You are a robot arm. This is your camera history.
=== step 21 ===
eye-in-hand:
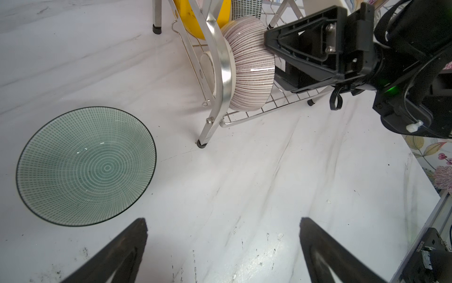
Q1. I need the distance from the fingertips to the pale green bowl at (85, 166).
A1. About 0.191 metres

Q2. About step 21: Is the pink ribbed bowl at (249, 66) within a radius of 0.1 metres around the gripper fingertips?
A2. No

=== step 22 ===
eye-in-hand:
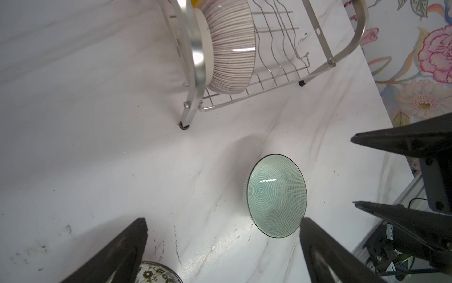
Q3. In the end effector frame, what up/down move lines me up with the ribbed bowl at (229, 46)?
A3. 0.092 metres up

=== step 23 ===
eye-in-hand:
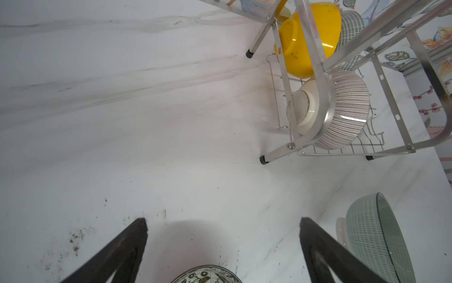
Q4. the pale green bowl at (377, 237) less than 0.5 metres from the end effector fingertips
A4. Yes

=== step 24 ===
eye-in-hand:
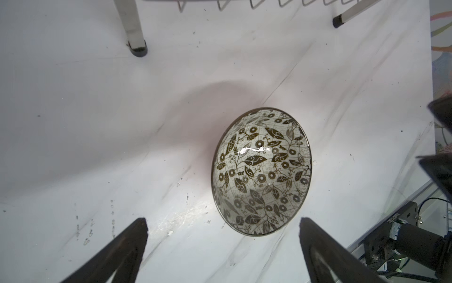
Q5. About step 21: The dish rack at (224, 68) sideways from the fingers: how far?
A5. 0.002 metres to the right

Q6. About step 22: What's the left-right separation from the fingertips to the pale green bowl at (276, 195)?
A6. 0.099 metres to the right

